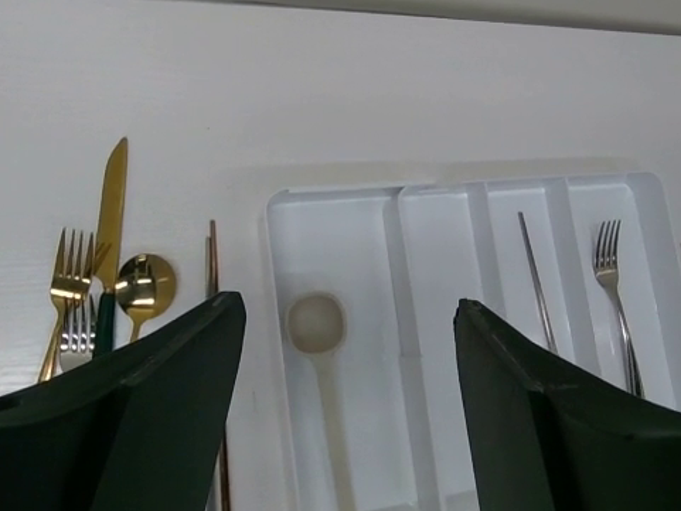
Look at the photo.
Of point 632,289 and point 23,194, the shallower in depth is point 23,194.
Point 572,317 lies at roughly 48.4 centimetres from the camera.
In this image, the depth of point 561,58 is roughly 53.0 centimetres.
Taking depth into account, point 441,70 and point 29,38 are 32.8 centimetres apart.
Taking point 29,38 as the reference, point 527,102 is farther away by 10.2 centimetres.
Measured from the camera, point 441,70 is 49.2 centimetres away.
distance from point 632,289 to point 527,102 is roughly 20.1 centimetres
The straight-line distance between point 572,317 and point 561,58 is 25.3 centimetres.
